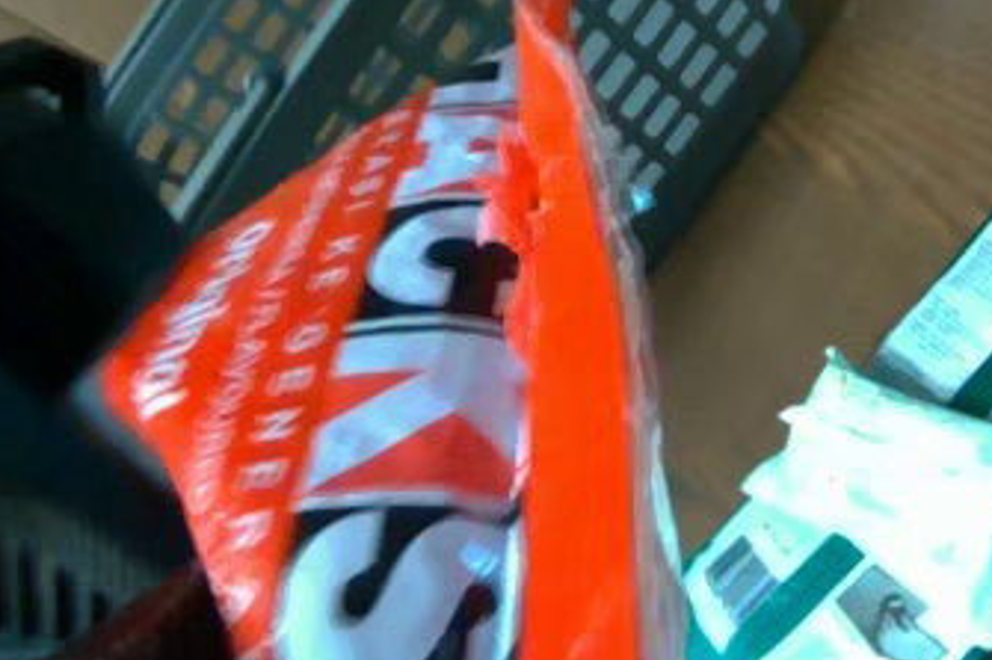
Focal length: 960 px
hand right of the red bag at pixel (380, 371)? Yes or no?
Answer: yes
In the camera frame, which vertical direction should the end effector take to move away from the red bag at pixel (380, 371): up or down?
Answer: down
